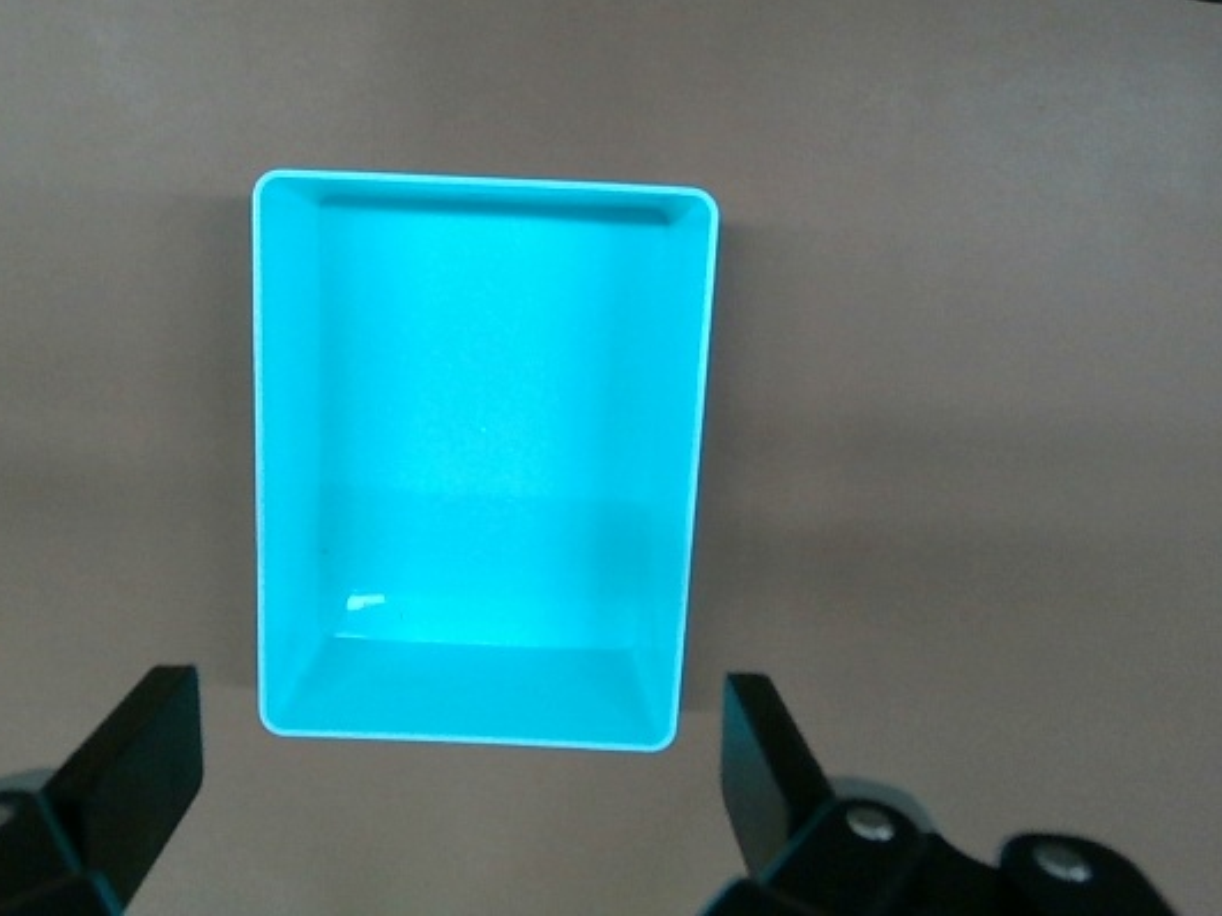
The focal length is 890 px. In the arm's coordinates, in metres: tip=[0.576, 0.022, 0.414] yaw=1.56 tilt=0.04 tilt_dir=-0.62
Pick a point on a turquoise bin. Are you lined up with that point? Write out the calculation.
Turquoise bin: pixel (479, 346)
Going straight down, the gripper lands at: (519, 364)
Error right in the picture ≈ -0.025 m
Error up in the picture ≈ 0.013 m
Picture right, in the arm's axes = (cos(yaw), sin(yaw)) = (cos(1.56), sin(1.56)) = (0.011, 1.000)
Picture up, in the arm's axes = (-sin(yaw), cos(yaw)) = (-1.000, 0.011)
Move = error right * picture right + error up * picture up = -0.025 * (0.011, 1.000) + 0.013 * (-1.000, 0.011) = (-0.013, -0.025) m
Target = tip + move = (0.576, 0.022) + (-0.013, -0.025) = (0.563, -0.003) m
Length of the move = sqrt((-0.013)^2 + (-0.025)^2) = 0.028 m
Lined up (within 0.02 m)? 0.028 >= 0.02, so no
